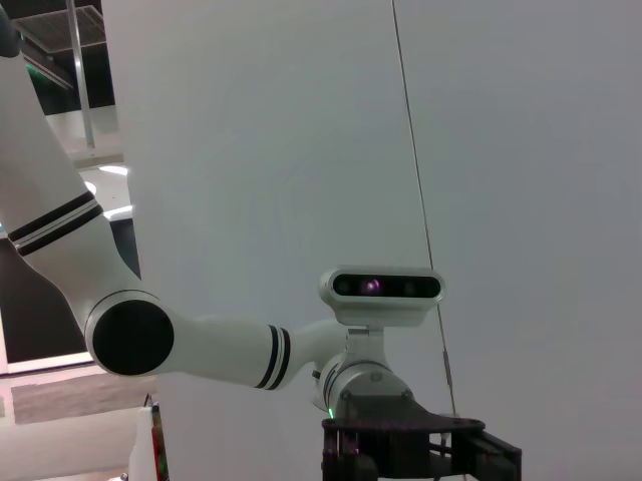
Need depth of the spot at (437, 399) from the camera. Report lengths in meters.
0.780m.
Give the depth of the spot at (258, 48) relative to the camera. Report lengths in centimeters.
79.4cm.
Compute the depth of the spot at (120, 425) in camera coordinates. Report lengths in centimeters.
413.2cm.
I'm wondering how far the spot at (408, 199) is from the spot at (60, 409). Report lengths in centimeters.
442.0cm.
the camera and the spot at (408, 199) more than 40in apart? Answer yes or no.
No.
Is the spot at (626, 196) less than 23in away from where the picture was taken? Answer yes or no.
No.
